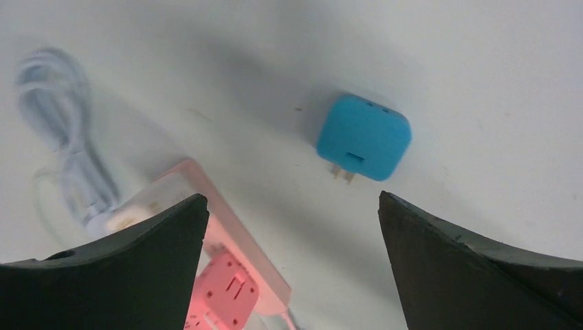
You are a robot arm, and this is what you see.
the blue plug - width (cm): 6.4
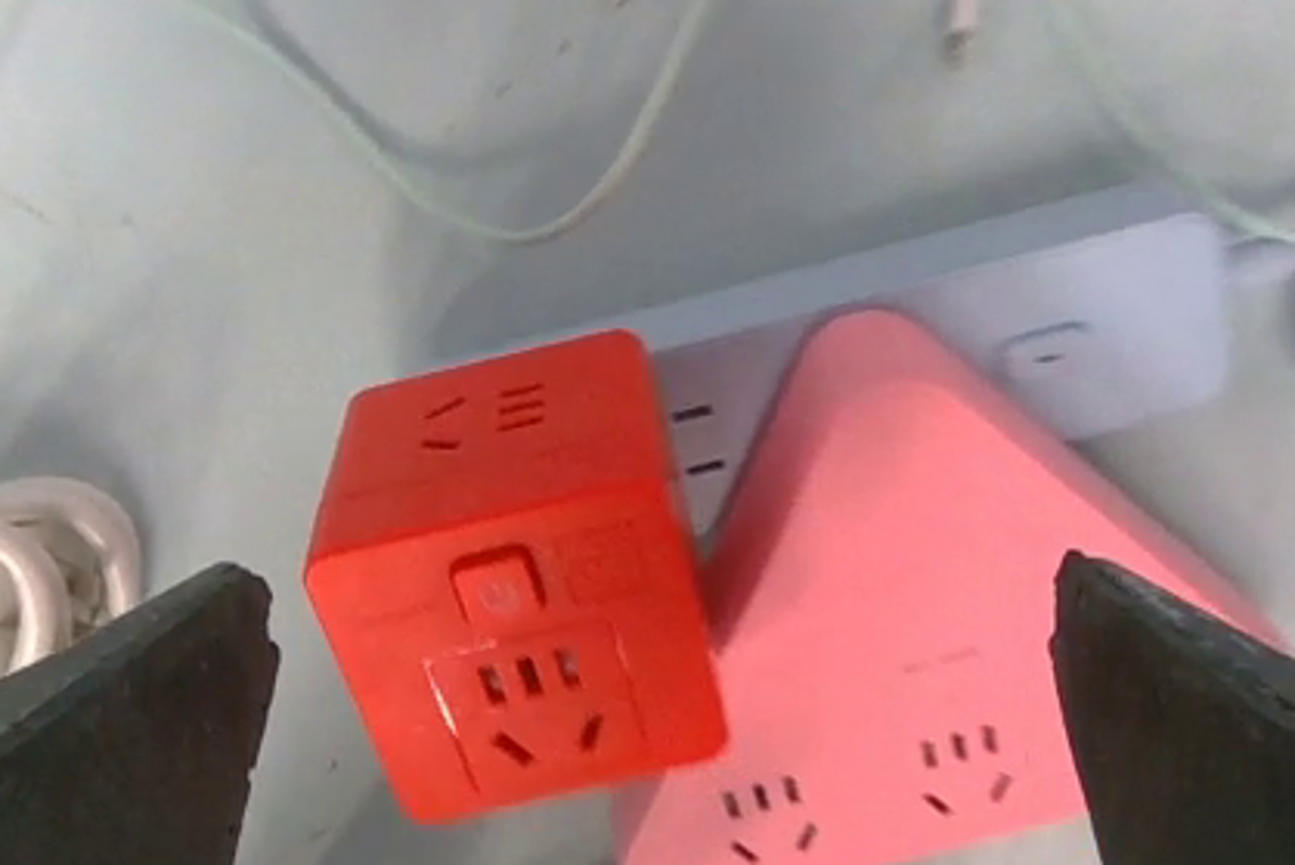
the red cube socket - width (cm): 6.0
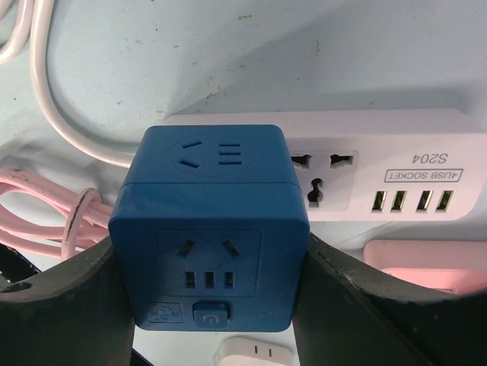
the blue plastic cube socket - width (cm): 5.8
